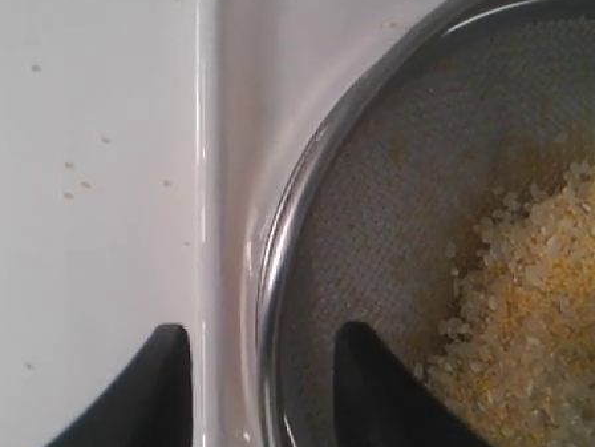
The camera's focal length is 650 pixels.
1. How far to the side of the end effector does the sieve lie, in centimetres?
Looks like 9.4 centimetres to the right.
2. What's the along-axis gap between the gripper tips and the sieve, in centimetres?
10.8 centimetres in the pointing direction.
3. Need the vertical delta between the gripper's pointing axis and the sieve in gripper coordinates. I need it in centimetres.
Looks like 4.4 centimetres up.
